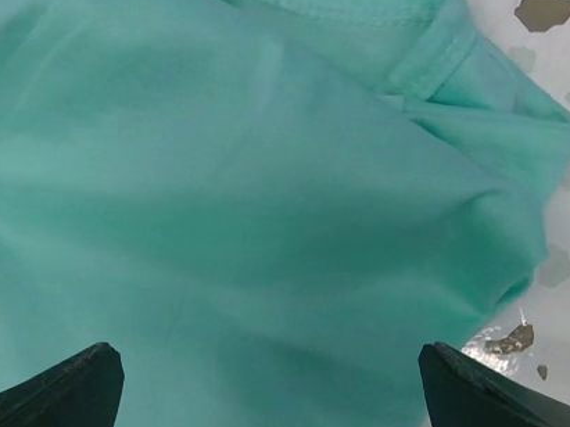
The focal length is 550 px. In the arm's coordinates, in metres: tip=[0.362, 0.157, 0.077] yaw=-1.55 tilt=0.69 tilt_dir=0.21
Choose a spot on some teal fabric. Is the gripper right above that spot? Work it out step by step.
Teal fabric: pixel (272, 180)
Going straight down, the gripper lands at: (290, 312)
Error right in the picture ≈ -0.005 m
Error up in the picture ≈ 0.046 m
Picture right, in the arm's axes = (cos(yaw), sin(yaw)) = (cos(-1.55), sin(-1.55)) = (0.021, -1.000)
Picture up, in the arm's axes = (-sin(yaw), cos(yaw)) = (1.000, 0.021)
Move = error right × picture right + error up × picture up = -0.005 × (0.021, -1.000) + 0.046 × (1.000, 0.021) = (0.046, 0.006) m
Goal = tip + move = (0.362, 0.157) + (0.046, 0.006) = (0.408, 0.163) m
Length of the move = √(0.046² + 0.006²) = 0.046 m
Lined up (within 0.02 m)? 0.046 ≥ 0.02, so no
